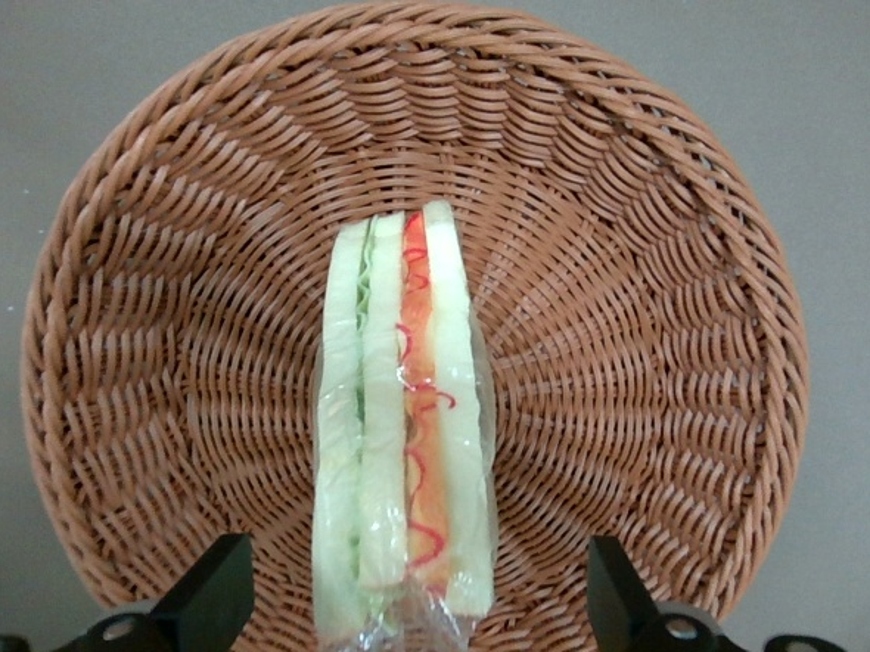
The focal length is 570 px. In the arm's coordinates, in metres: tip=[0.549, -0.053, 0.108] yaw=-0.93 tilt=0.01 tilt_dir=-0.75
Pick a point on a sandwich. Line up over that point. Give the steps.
Sandwich: at (401, 444)
Spot straight below the gripper: (424, 545)
Offset right in the picture ≈ -0.006 m
Offset up in the picture ≈ 0.028 m
Picture right, in the arm's axes = (cos(yaw), sin(yaw)) = (cos(-0.93), sin(-0.93)) = (0.598, -0.802)
Picture up, in the arm's axes = (-sin(yaw), cos(yaw)) = (0.802, 0.598)
Move = offset right × picture right + offset up × picture up = -0.006 × (0.598, -0.802) + 0.028 × (0.802, 0.598) = (0.019, 0.022) m
Target = tip + move = (0.549, -0.053) + (0.019, 0.022) = (0.568, -0.031) m
Distance to move = √(0.019² + 0.022²) = 0.029 m
Lined up before moving (within 0.02 m)? 0.029 ≥ 0.02, so no
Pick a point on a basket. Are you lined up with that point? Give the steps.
Basket: at (655, 356)
Spot straight below the gripper: (424, 545)
Offset right in the picture ≈ 0.097 m
Offset up in the picture ≈ 0.038 m
Picture right, in the arm's axes = (cos(yaw), sin(yaw)) = (cos(-0.93), sin(-0.93)) = (0.598, -0.802)
Picture up, in the arm's axes = (-sin(yaw), cos(yaw)) = (0.802, 0.598)
Move = offset right × picture right + offset up × picture up = 0.097 × (0.598, -0.802) + 0.038 × (0.802, 0.598) = (0.088, -0.055) m
Target = tip + move = (0.549, -0.053) + (0.088, -0.055) = (0.637, -0.108) m
Distance to move = √(0.088² + (-0.055)²) = 0.104 m
Lined up (within 0.02 m)? 0.104 ≥ 0.02, so no
